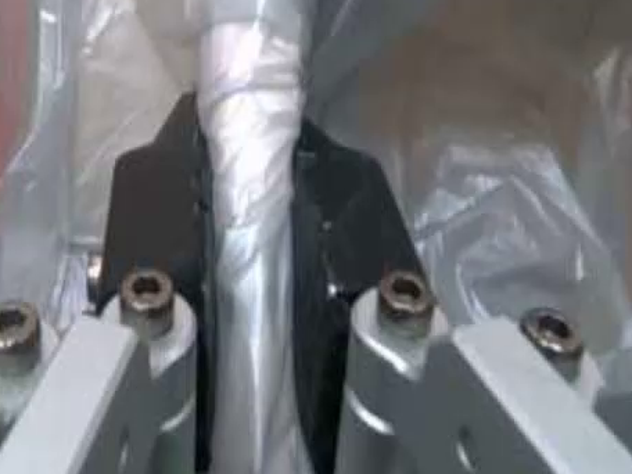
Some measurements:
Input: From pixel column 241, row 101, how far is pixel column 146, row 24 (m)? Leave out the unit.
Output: 0.034
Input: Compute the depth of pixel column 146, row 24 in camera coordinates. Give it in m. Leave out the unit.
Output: 0.132
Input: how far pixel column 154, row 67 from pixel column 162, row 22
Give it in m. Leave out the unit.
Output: 0.007
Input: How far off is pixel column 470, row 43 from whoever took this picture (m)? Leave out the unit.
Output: 0.147
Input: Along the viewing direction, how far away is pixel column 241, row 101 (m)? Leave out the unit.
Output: 0.111
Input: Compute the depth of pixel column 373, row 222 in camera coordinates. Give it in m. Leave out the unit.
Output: 0.104
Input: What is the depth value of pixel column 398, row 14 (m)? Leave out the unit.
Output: 0.135
